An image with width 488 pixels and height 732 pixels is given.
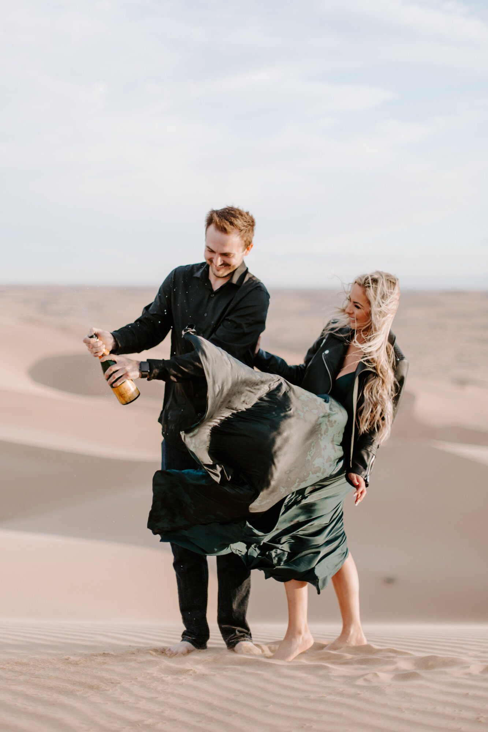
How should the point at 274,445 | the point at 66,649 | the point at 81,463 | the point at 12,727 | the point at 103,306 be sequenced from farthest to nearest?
the point at 103,306 > the point at 81,463 > the point at 66,649 > the point at 274,445 > the point at 12,727

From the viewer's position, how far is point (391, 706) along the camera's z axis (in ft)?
7.97

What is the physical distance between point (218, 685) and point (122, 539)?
4.36 m

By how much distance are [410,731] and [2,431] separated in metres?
8.69

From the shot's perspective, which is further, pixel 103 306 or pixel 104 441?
pixel 103 306

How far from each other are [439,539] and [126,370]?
5039 millimetres

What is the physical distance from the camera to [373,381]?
333cm

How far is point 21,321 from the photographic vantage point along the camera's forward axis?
2039 centimetres

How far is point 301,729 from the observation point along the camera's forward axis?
2270 mm

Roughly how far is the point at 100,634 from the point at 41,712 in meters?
1.88

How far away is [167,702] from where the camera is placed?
252cm

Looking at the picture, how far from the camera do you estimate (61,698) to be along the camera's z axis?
253cm

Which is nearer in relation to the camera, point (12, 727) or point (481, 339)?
point (12, 727)

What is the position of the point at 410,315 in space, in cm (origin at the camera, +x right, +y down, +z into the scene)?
(1216, -367, 4409)

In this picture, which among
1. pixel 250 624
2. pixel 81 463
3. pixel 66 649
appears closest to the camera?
pixel 66 649

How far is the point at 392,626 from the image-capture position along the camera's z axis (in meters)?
5.20

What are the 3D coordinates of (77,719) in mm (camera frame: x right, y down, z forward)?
(-640, 1362, 2330)

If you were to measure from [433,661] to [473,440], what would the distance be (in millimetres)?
8906

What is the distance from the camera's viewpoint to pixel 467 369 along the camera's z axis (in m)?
28.8

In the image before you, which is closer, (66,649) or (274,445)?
(274,445)

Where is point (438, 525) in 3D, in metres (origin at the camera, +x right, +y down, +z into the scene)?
(2.21, 1.82, 6.89)

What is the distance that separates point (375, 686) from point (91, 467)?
22.4ft

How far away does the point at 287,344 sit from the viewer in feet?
98.5
